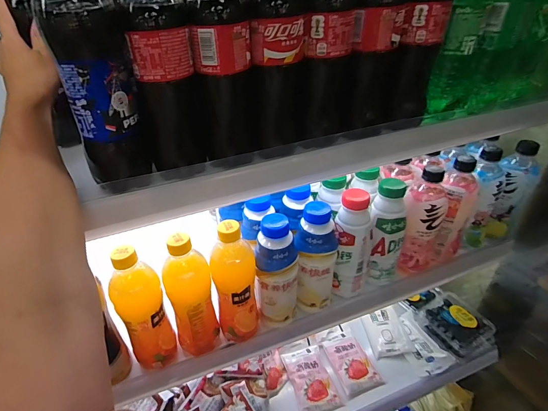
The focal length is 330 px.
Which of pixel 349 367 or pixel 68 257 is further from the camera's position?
pixel 349 367

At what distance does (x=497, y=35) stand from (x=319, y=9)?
0.260 meters

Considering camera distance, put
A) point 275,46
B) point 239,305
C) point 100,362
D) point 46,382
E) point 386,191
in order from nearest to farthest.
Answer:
point 46,382
point 100,362
point 275,46
point 239,305
point 386,191

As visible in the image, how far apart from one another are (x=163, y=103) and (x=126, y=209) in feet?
0.426

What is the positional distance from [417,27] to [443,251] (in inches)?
15.44

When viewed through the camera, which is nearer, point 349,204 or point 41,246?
point 41,246

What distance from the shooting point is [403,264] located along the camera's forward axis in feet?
1.987

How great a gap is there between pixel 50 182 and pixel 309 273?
1.190 ft

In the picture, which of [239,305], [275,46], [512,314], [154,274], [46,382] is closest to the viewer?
[46,382]

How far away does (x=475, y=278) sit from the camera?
904 mm

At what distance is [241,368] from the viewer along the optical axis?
676 millimetres

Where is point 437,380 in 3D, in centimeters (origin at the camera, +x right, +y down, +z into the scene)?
(34.2, 36.7, 74.0)

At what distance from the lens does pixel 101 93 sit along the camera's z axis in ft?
0.955

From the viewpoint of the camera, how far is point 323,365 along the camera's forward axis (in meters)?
0.765

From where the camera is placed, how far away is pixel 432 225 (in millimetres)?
544

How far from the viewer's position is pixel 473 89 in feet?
1.590

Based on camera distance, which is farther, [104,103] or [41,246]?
[104,103]

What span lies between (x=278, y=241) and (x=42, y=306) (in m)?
0.289

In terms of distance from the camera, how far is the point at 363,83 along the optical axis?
1.369ft

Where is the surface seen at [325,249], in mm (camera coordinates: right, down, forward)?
(74, 63, 491)

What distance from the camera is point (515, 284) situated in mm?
965

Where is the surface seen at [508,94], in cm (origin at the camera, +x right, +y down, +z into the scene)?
(35.1, -16.9, 51.5)

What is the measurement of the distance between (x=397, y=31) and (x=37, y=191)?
40.8cm
